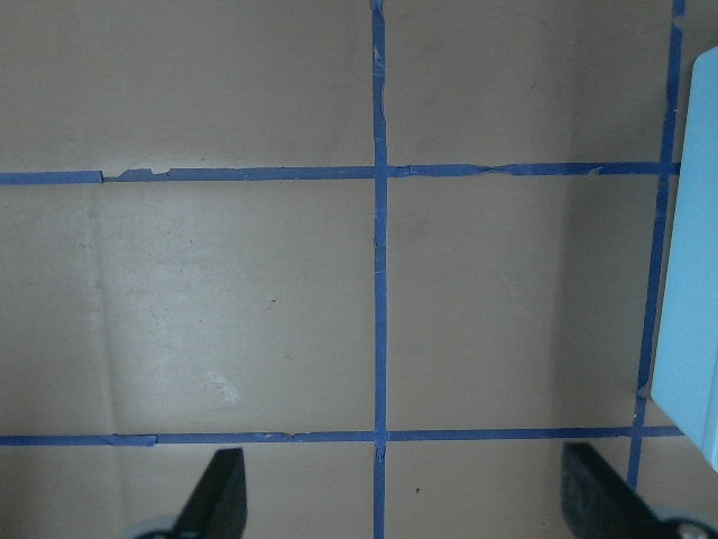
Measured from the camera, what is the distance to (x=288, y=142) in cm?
42.7

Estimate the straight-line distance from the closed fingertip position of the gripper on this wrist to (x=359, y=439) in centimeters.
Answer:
33.8

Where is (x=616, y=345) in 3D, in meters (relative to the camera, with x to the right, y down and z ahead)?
(0.227, 0.067, 0.465)

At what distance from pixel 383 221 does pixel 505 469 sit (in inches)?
10.30

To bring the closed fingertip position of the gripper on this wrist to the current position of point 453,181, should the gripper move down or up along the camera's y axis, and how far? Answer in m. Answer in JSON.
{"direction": "up", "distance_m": 0.131}

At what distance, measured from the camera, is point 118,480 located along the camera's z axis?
1.611 ft

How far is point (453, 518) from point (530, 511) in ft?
0.24

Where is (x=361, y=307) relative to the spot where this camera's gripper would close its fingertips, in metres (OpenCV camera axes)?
(-0.011, -0.025, 0.296)

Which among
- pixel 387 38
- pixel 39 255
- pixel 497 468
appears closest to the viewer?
pixel 387 38

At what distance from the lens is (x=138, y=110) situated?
16.58 inches

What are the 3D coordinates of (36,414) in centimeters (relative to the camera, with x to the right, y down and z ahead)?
(-29.8, 13.3, 47.7)

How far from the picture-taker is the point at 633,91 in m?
0.42

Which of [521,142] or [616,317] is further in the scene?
[616,317]

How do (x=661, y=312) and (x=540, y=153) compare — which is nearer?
(x=540, y=153)

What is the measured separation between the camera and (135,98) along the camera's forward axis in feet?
1.38

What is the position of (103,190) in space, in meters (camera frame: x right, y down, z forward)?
(-0.214, -0.066, 0.434)

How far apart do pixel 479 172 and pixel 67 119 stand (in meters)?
0.34

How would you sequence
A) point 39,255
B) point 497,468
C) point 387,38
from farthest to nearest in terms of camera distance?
point 497,468
point 39,255
point 387,38

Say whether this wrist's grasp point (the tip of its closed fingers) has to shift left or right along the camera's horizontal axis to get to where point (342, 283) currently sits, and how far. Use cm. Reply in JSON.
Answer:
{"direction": "left", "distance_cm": 2.8}

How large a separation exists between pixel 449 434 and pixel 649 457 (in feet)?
0.62

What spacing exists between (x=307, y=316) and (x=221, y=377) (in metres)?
0.10

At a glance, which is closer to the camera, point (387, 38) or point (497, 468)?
point (387, 38)

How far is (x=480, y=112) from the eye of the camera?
0.42 metres

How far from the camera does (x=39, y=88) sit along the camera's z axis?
41.7cm

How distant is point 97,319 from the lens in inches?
18.02

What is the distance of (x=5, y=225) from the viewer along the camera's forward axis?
1.444ft

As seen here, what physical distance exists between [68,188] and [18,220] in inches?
2.11
